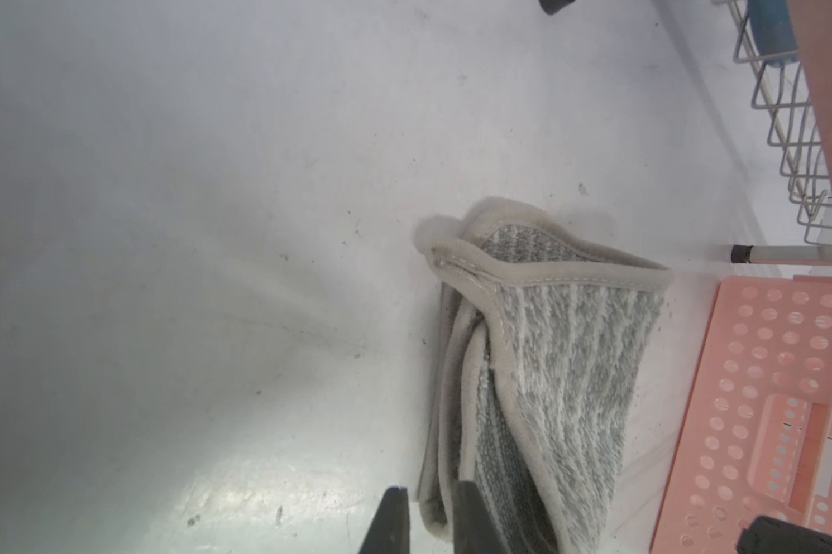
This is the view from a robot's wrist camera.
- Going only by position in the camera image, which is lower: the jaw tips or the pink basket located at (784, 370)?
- The jaw tips are lower in the camera image.
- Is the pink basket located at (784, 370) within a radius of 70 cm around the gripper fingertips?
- yes
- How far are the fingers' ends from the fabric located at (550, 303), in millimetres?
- About 87 mm straight-line.
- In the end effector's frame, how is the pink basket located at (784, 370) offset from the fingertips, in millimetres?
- You'd move 284 mm to the right, 93 mm down and 161 mm forward.
